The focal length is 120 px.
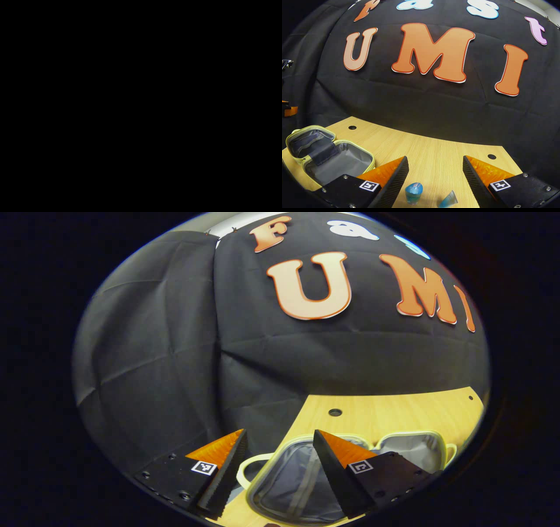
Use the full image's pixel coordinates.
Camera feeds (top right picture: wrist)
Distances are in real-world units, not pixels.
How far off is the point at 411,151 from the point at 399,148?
0.06 m

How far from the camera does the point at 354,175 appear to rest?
27.3cm

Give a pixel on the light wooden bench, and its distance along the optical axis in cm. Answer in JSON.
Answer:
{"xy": [433, 154], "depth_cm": 48.0}

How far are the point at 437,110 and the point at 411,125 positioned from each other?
177 mm

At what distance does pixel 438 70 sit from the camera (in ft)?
1.56

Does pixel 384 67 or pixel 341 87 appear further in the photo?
pixel 341 87

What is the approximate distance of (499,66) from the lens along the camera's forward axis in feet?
1.34

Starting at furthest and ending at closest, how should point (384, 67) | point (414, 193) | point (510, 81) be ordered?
point (384, 67) > point (510, 81) > point (414, 193)

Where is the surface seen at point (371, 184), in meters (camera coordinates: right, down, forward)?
(-0.045, 0.073, 0.067)

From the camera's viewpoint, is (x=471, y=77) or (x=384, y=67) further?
(x=384, y=67)

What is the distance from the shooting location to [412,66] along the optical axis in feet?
1.63

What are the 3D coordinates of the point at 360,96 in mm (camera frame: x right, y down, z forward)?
(-357, -49, 620)

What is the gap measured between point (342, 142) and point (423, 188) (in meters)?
0.35

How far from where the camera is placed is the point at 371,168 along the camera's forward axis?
27.9cm

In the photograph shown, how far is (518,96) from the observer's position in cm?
42.3

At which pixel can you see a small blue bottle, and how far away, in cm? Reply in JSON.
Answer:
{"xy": [414, 192], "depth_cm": 17.1}

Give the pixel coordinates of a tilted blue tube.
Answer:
(448, 199)

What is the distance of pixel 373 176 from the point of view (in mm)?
89

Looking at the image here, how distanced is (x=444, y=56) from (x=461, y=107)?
0.27 meters

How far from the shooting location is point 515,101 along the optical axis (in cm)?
43.6
